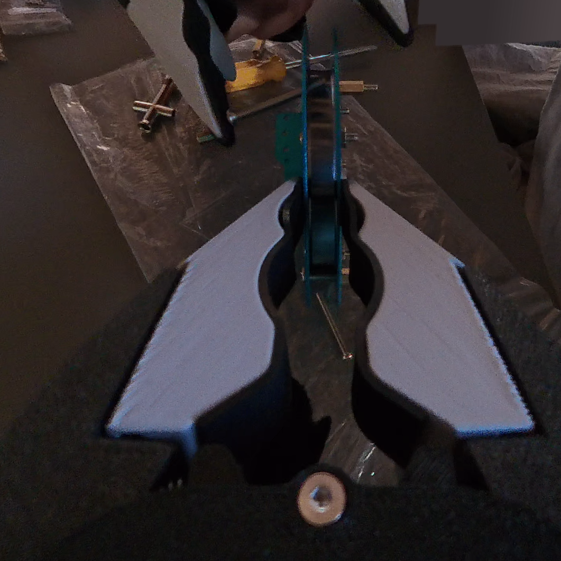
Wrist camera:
> Identify the one closer to the camera: the point at (x=524, y=343) or the point at (x=466, y=501).
The point at (x=466, y=501).
> How much more distant than the point at (x=442, y=317) is the point at (x=90, y=273)? Give it in cm.
Around 15.4 centimetres.
> Is the point at (x=25, y=153) at less than 57 centimetres from the camera?
Yes.
> How far back from the lens is the point at (x=476, y=345)? Give it in cm.
Around 7.5 centimetres.
> what depth is the point at (x=483, y=357) at
Give it in cm.
Around 7.3 centimetres.
